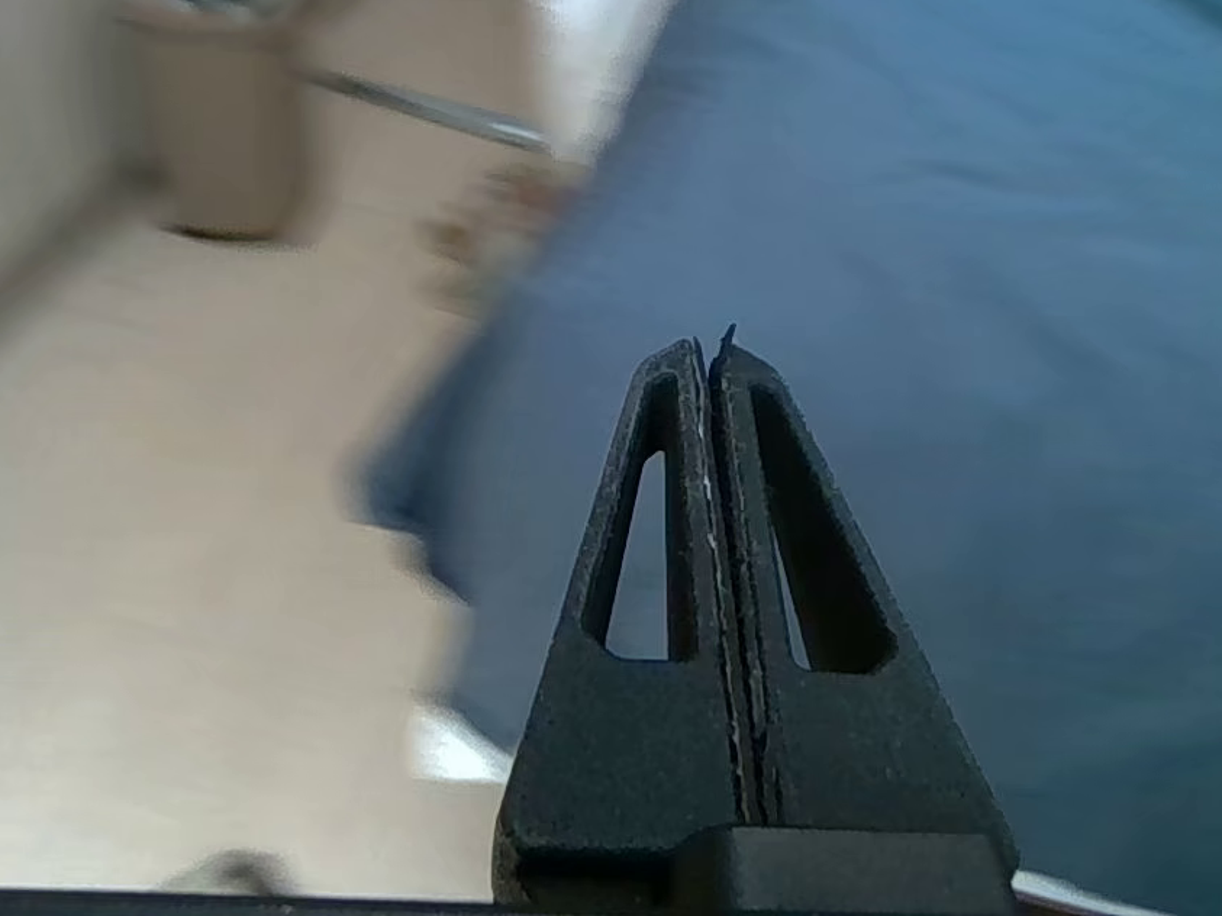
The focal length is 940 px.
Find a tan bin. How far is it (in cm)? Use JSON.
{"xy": [218, 0], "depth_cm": 87.5}
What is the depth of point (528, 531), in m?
0.329
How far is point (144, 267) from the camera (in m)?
0.930
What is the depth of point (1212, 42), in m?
0.487
